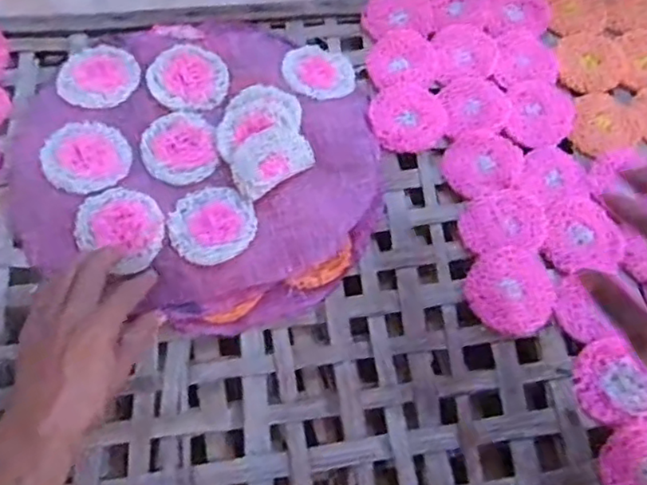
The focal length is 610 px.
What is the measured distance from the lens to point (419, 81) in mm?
645

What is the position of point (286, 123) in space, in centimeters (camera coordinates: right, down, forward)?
(-3.6, -11.6, 59.5)

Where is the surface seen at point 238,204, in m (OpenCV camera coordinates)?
(-0.078, -0.035, 0.570)

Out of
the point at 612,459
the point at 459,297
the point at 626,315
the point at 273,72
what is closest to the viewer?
the point at 626,315

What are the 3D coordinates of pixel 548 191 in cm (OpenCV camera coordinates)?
(21.6, -4.9, 57.9)

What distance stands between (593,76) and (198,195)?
17.27 inches

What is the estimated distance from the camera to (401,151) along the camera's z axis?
618 millimetres

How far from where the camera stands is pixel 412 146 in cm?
61.8

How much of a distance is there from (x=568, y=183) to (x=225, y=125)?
0.341 m

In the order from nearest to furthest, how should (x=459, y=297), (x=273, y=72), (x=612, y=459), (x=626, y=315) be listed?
1. (x=626, y=315)
2. (x=612, y=459)
3. (x=459, y=297)
4. (x=273, y=72)

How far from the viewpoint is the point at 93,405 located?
1.528 feet

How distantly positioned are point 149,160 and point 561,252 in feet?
1.305

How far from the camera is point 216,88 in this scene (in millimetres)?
628

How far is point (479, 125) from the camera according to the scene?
0.622 m

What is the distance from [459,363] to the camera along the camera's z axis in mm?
520

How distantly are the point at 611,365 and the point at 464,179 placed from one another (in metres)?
0.216

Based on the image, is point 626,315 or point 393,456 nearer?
point 626,315

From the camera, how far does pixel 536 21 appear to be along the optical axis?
2.213 feet

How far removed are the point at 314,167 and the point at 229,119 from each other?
9.9 centimetres

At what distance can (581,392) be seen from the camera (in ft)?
1.632

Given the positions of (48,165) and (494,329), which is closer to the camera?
(494,329)

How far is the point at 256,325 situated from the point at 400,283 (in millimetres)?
135

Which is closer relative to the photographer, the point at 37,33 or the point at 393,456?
the point at 393,456
